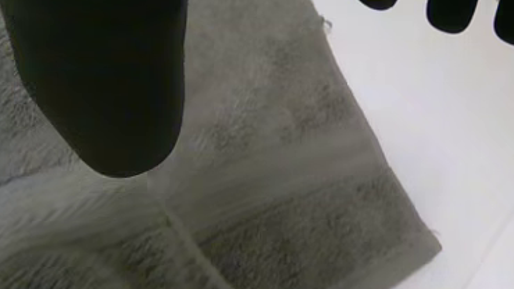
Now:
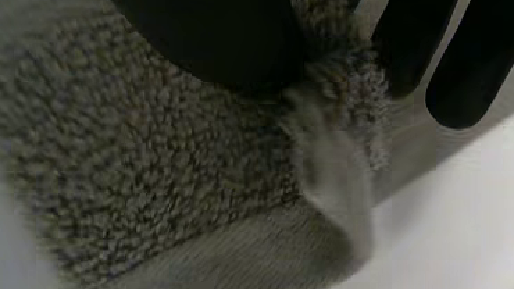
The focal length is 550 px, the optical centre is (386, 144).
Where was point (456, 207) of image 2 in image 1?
out of view
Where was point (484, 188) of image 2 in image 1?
out of view
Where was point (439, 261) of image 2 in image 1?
out of view
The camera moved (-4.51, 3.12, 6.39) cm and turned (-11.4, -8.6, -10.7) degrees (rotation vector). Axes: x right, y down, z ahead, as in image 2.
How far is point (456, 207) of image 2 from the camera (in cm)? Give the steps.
In image 1: out of view, so can't triangulate
Depth ~ 21.2 cm
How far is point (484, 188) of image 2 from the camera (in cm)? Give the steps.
In image 1: out of view, so can't triangulate
Depth ~ 22.4 cm
